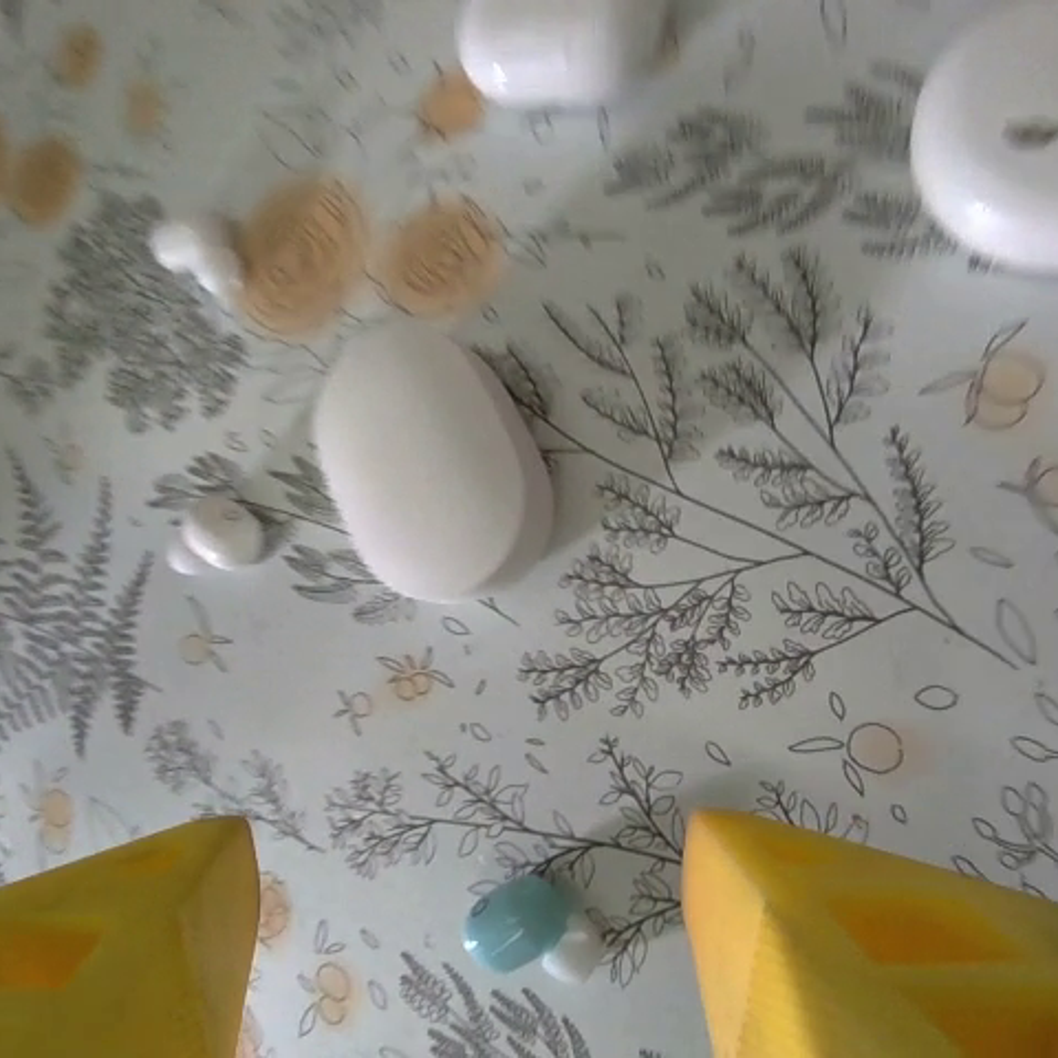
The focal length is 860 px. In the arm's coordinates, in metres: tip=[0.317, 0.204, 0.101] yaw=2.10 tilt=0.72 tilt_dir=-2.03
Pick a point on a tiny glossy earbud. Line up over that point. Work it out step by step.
Tiny glossy earbud: pixel (525, 924)
Spot straight below the gripper: (659, 761)
Gap right in the picture: about -0.025 m
Gap up in the picture: about -0.031 m
Picture right, in the arm's axes = (cos(yaw), sin(yaw)) = (cos(2.10), sin(2.10)) = (-0.505, 0.863)
Picture up, in the arm's axes = (-sin(yaw), cos(yaw)) = (-0.863, -0.505)
Move = gap right * picture right + gap up * picture up = -0.025 * (-0.505, 0.863) + (-0.031) * (-0.863, -0.505) = (0.039, -0.006) m
Goal = tip + move = (0.317, 0.204) + (0.039, -0.006) = (0.356, 0.198) m
Distance to move = sqrt(0.039^2 + (-0.006)^2) = 0.039 m
Already lined up (within 0.02 m)? 0.039 >= 0.02, so no
